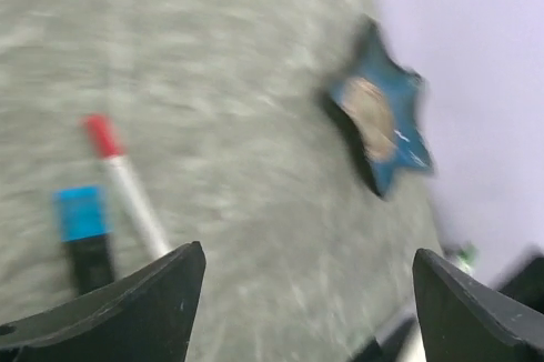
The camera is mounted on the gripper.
Q1. Which vertical edge of the picture, right or left, is nearest to the blue cap at x=79, y=204? Return JSON.
A1. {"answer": "left"}

Q2. If you faced the camera, which of your ears, left or right, would be nearer to the blue cap at x=79, y=204? Return JSON.
A2. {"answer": "right"}

